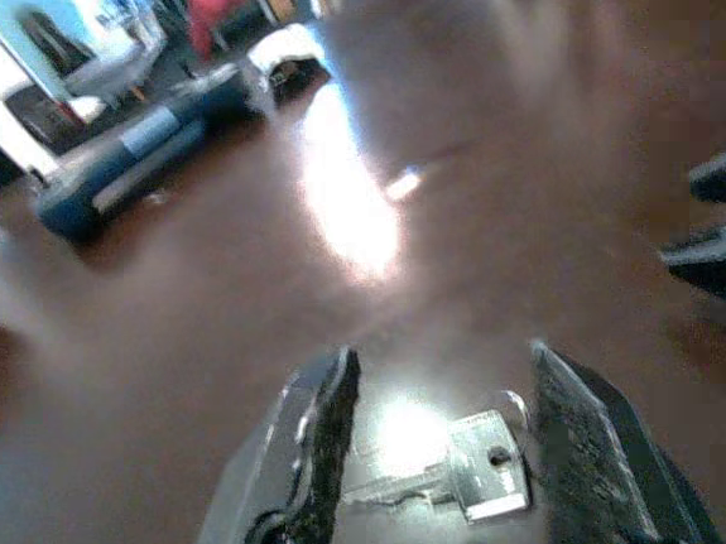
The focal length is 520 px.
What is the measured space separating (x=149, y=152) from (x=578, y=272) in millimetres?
349

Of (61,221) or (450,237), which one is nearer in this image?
(450,237)

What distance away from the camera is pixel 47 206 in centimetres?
35.7

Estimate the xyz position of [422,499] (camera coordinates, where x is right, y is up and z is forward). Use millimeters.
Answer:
(15, -58, 130)

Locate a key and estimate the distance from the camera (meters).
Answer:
(462, 475), 0.128 meters

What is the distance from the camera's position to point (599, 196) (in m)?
0.184

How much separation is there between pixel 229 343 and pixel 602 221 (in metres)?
0.147

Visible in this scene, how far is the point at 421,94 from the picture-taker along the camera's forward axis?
1.012 ft

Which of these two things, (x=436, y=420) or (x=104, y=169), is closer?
(x=436, y=420)

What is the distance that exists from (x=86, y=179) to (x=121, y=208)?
30mm

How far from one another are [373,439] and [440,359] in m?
0.032

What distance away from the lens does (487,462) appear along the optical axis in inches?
5.05

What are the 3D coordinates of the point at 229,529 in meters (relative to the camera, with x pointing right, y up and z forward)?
(-0.018, -0.034, 0.067)

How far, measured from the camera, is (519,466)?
0.124m

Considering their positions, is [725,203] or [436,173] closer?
[725,203]

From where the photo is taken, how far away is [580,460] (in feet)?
0.284

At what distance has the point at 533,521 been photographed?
0.382 feet

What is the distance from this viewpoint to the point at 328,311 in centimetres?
19.7
